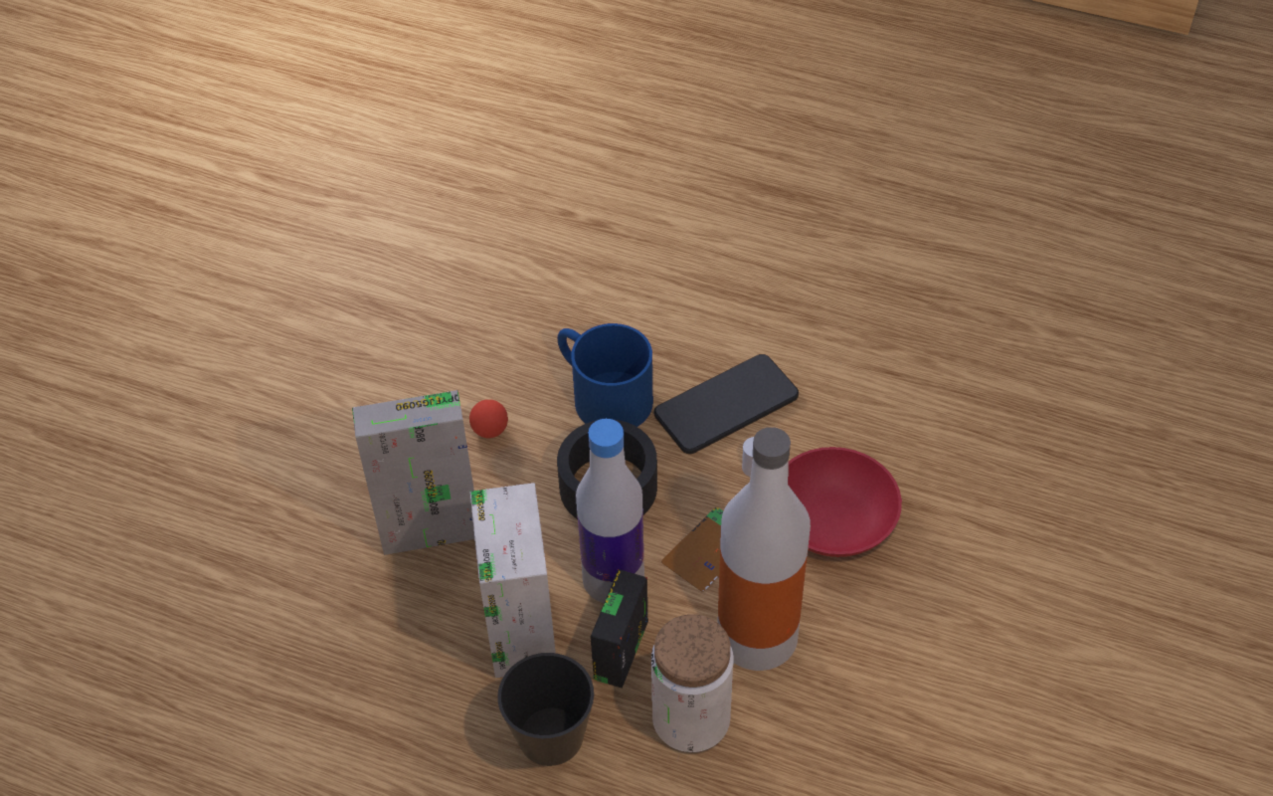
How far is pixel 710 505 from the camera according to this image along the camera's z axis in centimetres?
169.0

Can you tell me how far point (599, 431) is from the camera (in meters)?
1.46

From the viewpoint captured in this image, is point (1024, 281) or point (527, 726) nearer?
point (527, 726)

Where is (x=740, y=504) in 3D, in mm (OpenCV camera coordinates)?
(87, 90, 1423)

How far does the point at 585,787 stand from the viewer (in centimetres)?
150.4

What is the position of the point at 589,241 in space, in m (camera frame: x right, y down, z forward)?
(-0.053, -0.177, 1.921)

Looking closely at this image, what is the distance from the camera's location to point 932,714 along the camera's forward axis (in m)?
1.54

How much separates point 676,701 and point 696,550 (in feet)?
0.77

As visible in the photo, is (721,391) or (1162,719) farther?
(721,391)

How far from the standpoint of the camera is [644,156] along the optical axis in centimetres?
200.5

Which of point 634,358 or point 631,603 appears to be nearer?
point 631,603

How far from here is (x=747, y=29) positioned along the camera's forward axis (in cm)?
214.7

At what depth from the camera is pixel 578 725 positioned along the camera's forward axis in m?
1.46

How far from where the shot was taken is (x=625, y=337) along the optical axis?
68.86 inches

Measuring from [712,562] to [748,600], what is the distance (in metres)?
0.17

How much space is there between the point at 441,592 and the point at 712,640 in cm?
31.7

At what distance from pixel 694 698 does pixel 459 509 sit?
32.4 centimetres
